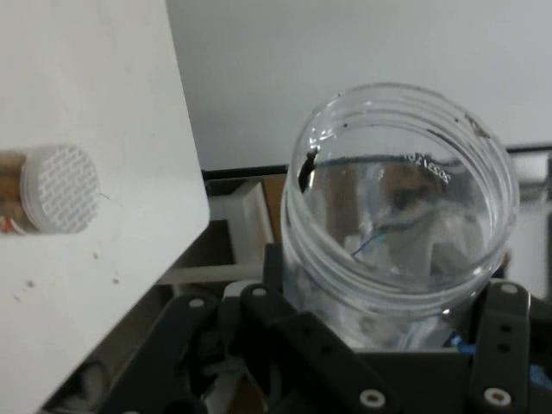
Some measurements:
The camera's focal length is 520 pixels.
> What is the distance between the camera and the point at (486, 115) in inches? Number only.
40.6
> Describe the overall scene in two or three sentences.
A black gripper holds a clear, empty-looking jar near the camera. To the left is a white surface with a rounded corner, on which a small container with brownish contents sits. A plain pale wall or panel and some blurry clutter are visible in the background.
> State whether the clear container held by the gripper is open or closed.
It is open, with no lid on its mouth.
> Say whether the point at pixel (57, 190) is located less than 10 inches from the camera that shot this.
nope
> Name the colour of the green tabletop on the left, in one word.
White
